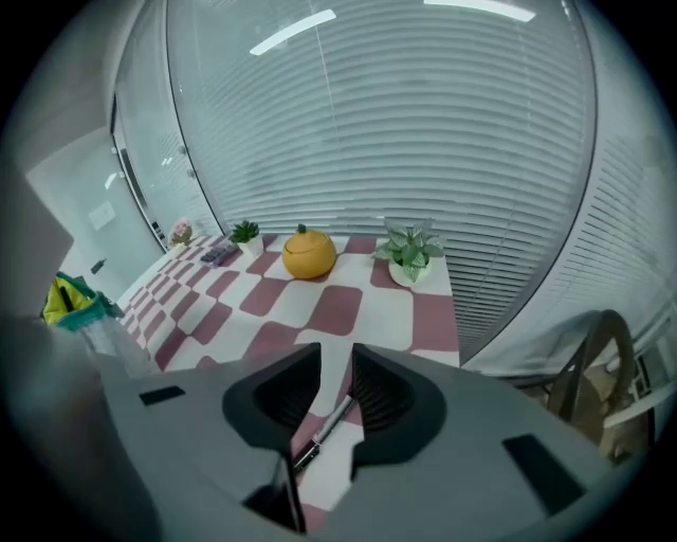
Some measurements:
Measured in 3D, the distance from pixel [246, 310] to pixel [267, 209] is 320 mm.
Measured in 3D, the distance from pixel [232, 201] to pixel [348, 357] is 580 mm.
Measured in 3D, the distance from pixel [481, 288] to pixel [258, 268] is 553 mm.
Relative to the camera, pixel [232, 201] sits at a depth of 461 mm.
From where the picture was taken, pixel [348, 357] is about 165 mm away.
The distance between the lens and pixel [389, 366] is 69 mm.
